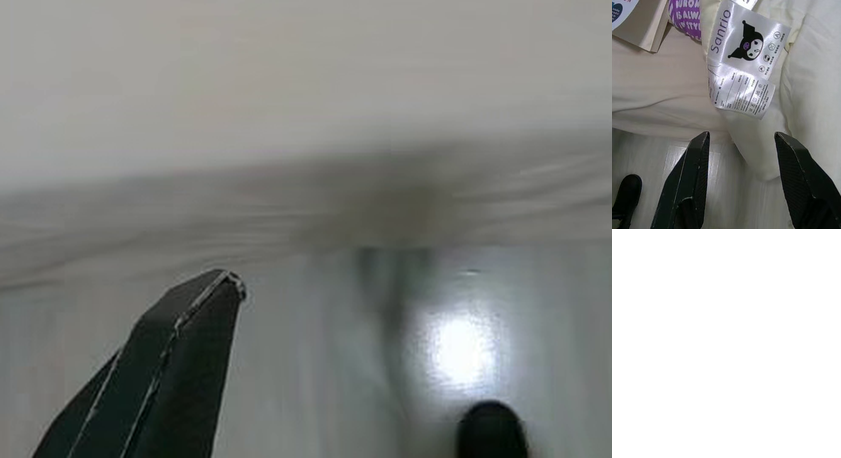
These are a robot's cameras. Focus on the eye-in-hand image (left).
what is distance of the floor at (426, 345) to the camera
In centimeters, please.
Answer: 69.7 cm.
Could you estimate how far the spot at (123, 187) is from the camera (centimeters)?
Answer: Maybe 35.1 cm.
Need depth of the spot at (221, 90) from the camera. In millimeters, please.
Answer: The camera is 327 mm from the spot at (221, 90).
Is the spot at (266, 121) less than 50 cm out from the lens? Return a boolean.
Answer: true
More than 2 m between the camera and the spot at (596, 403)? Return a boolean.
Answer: false
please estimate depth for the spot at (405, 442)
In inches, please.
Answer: Estimated at 27.1 in.
